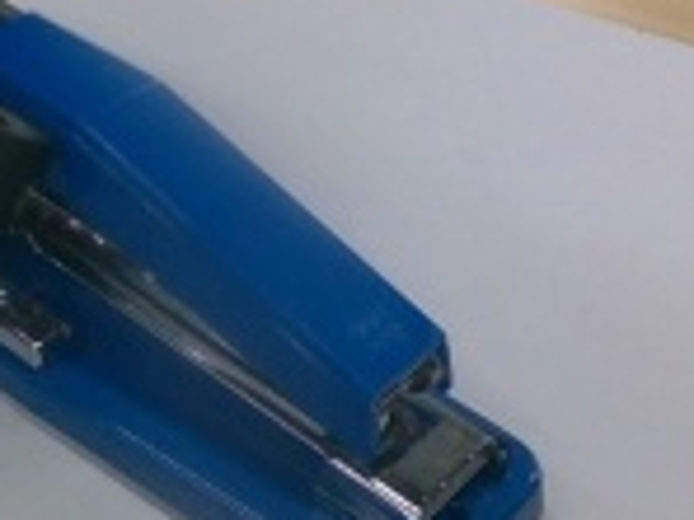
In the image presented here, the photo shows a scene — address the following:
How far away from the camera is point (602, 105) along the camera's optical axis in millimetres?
321

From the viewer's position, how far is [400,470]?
0.560ft

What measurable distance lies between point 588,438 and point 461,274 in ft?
0.18

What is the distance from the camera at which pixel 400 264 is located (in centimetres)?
24.8

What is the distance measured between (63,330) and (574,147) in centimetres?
16.3

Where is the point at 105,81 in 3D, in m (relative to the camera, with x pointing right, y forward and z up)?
(-0.046, 0.189, 0.034)

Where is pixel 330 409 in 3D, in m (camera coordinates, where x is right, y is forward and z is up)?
(-0.003, 0.166, -0.024)

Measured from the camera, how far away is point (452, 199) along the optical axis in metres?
0.27

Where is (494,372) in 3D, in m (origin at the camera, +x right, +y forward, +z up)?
(0.030, 0.221, -0.024)

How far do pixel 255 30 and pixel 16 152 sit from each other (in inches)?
7.20

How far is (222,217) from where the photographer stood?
0.17 meters

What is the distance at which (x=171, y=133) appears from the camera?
0.602 feet

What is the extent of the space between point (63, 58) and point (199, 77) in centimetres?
12.2

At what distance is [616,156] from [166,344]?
159mm

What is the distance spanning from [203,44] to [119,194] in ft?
0.56

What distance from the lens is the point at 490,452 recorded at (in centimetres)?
18.0

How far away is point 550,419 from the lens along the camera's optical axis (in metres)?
0.21

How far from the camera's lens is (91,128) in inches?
7.05
